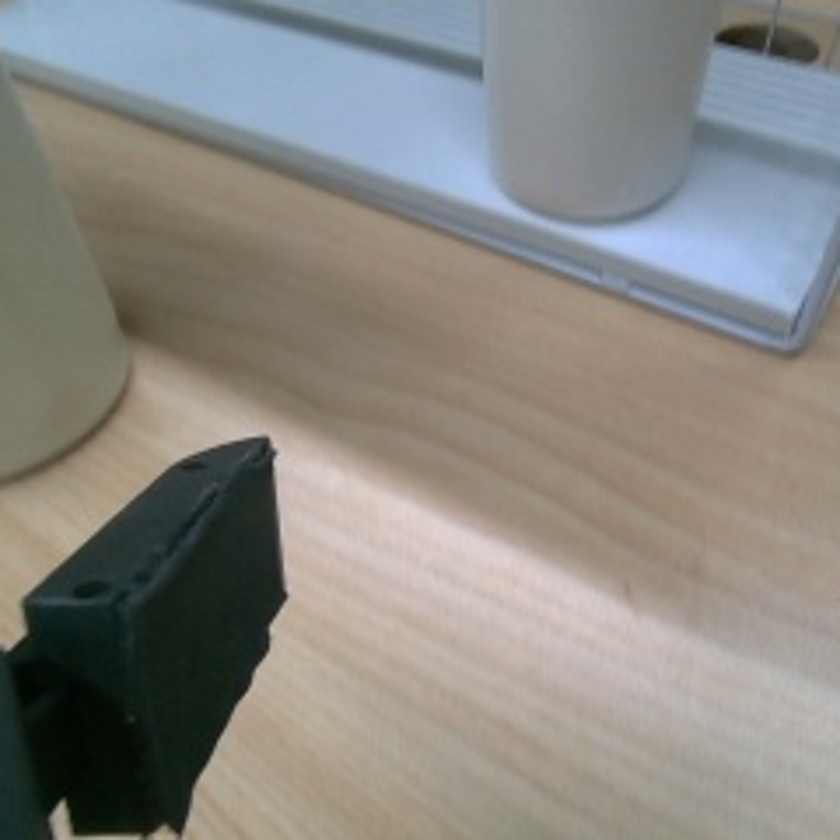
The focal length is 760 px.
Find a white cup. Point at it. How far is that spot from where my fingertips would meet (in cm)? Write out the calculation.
Where the fingertips would meet: at (566, 464), depth ≈ 11.2 cm
White cup: at (596, 61), depth ≈ 20.0 cm
Ahead = object depth − fingertip depth = 20.0 − 11.2 = 8.8 cm
Right of the fingertips ≈ 1.5 cm
Down from the fingertips ≈ -10.1 cm
Straight-line distance = √(ahead² + right² + down²) = √(8.8² + 1.5² + (-10.1)²) = 13.5 cm
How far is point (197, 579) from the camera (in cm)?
7.2
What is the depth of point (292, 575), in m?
0.181
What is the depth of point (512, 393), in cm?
21.8
